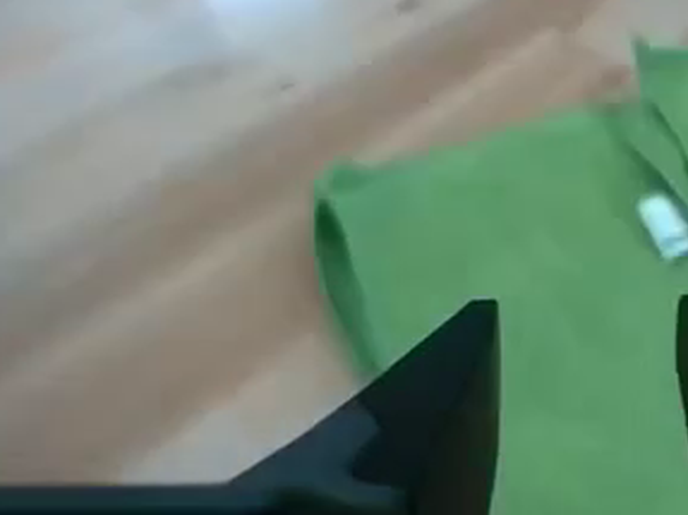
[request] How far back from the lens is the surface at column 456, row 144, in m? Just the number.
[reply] 0.278
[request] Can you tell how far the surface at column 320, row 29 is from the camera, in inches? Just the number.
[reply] 13.1
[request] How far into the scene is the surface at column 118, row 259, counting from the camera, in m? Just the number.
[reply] 0.255
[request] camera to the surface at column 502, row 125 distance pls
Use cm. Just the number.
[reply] 28.5
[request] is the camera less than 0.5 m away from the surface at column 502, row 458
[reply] Yes.
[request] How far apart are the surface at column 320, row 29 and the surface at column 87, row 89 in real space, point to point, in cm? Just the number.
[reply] 9.3
